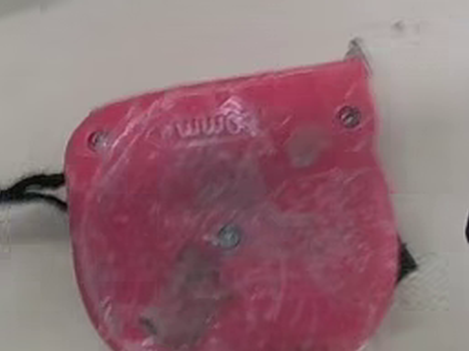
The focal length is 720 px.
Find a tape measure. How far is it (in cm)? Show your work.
Pixel: (239, 222)
Edges: (74, 275), (391, 202)
Apparent size = sqrt((391 - 74)^2 + (275 - 202)^2) = 325 px
Physical size ≈ 5.4 cm
Depth = focal length * physical size / apparent size = 720 * 5.4 / 325 = 12.0 cm
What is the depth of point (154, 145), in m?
0.12
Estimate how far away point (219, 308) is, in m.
0.12
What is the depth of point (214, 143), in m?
0.12
